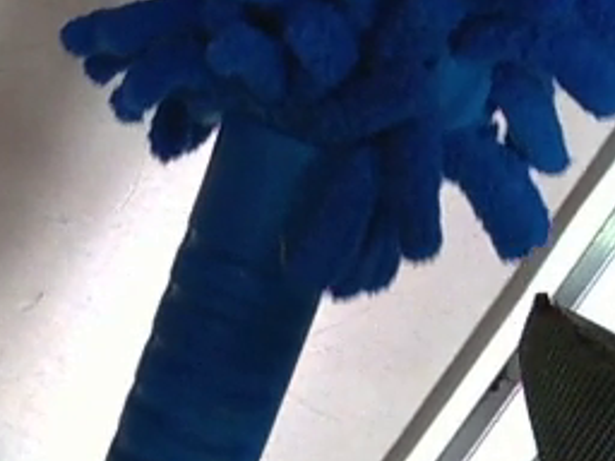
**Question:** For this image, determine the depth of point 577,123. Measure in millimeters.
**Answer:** 274 mm

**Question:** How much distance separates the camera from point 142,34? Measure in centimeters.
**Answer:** 13.5 cm

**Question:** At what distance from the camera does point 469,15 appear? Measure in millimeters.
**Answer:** 120 mm

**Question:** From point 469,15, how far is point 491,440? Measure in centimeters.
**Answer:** 20.1 cm

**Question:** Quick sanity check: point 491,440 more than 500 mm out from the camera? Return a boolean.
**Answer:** false

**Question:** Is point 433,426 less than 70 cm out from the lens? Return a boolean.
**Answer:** true

